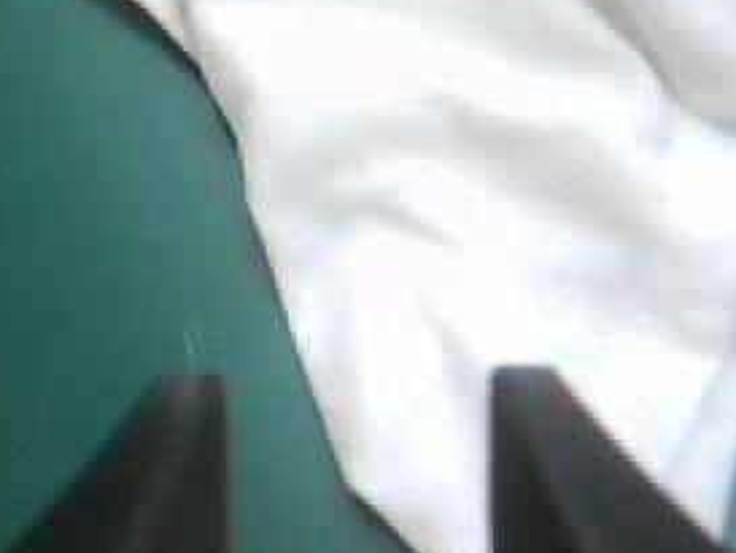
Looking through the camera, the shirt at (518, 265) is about 10.3 inches away.
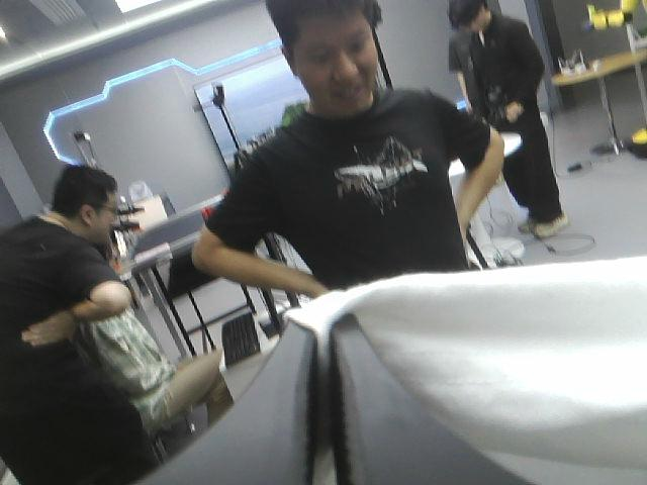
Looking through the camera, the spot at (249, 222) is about 39.5 inches away.
